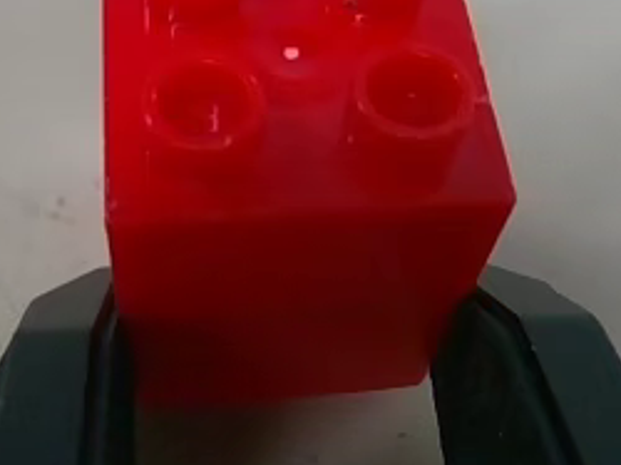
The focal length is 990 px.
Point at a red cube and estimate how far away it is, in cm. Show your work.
Pixel: (311, 187)
Opposite edges: (106, 160), (503, 144)
Size in the image = sqrt((503 - 106)^2 + (160 - 144)^2) = 397 px
Physical size: about 3.1 cm
Distance from the camera = focal length * physical size / size in the image = 990 * 3.1 / 397 = 7.7 cm
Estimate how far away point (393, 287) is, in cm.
8.3
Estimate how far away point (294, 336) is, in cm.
8.7
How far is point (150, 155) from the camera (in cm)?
7.4
